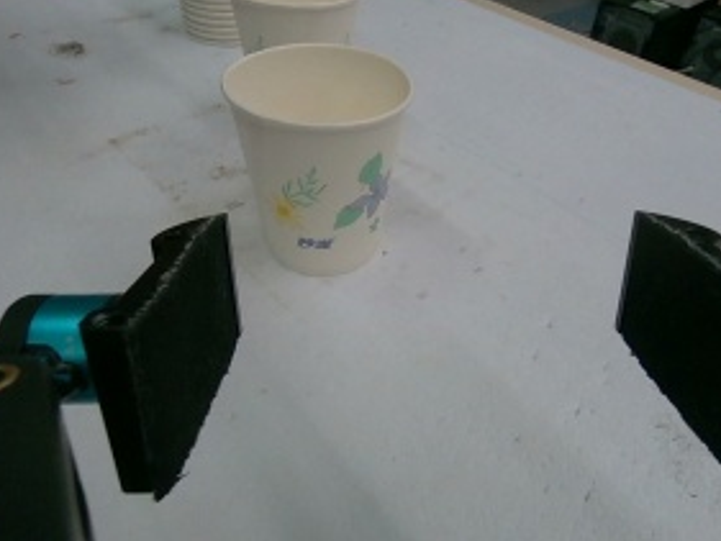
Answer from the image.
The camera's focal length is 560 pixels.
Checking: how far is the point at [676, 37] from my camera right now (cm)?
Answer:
Approximately 144.3 cm.
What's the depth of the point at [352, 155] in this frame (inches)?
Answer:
8.0 in from the camera.
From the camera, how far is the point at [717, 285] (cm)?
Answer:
About 8.1 cm.
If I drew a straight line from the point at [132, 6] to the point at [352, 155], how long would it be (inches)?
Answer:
It's about 15.1 in.
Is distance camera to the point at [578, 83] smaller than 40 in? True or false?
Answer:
true
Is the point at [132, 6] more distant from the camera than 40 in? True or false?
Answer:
false
